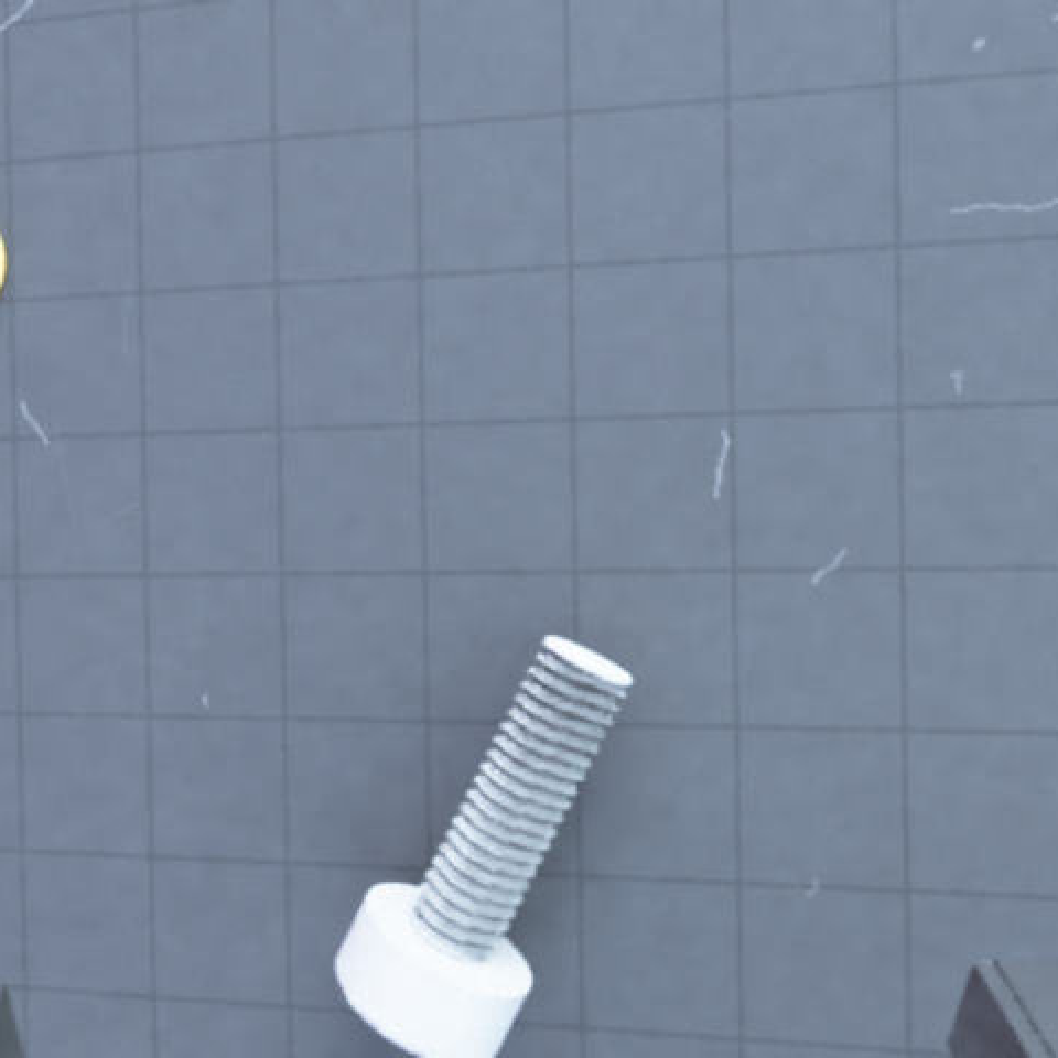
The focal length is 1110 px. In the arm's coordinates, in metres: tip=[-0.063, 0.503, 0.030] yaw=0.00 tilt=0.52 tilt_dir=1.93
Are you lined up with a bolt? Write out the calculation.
Bolt: at (481, 873)
Where the gripper would land: (529, 841)
Offset right in the picture ≈ -0.008 m
Offset up in the picture ≈ -0.006 m
Picture right, in the arm's axes = (cos(yaw), sin(yaw)) = (cos(0.00), sin(0.00)) = (1.000, 0.000)
Picture up, in the arm's axes = (-sin(yaw), cos(yaw)) = (0.000, 1.000)
Move = offset right · picture right + offset up · picture up = -0.008 · (1.000, 0.000) + (-0.006) · (0.000, 1.000) = (-0.008, -0.006) m
Goal = tip + move = (-0.063, 0.503) + (-0.008, -0.006) = (-0.071, 0.497) m
Distance to move = √((-0.008)² + (-0.006)²) = 0.010 m
Lined up (within 0.02 m)? 0.010 < 0.02, so yes
